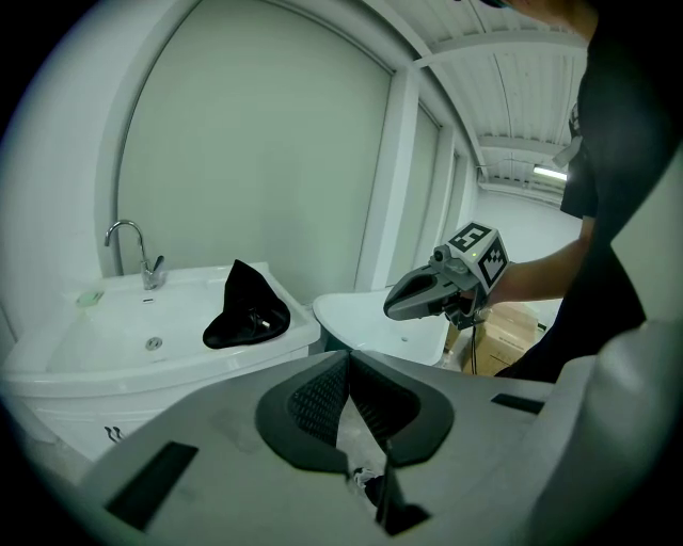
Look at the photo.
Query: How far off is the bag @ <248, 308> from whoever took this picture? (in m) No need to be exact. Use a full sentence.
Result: Seen from the camera, the bag @ <248, 308> lies at a depth of 0.35 m.
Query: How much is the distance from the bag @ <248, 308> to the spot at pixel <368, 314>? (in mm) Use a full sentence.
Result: The 3D distance between the bag @ <248, 308> and the spot at pixel <368, 314> comes to 808 mm.
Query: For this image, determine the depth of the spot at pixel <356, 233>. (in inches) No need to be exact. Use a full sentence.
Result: Along the camera's viewing axis, the spot at pixel <356, 233> is 49 in out.
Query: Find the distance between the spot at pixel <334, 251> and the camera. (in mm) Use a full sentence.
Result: From the lens, the spot at pixel <334, 251> is about 1150 mm away.
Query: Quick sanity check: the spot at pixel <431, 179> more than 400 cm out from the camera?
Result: No
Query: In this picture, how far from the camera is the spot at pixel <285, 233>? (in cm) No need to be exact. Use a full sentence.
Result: Seen from the camera, the spot at pixel <285, 233> lies at a depth of 88 cm.
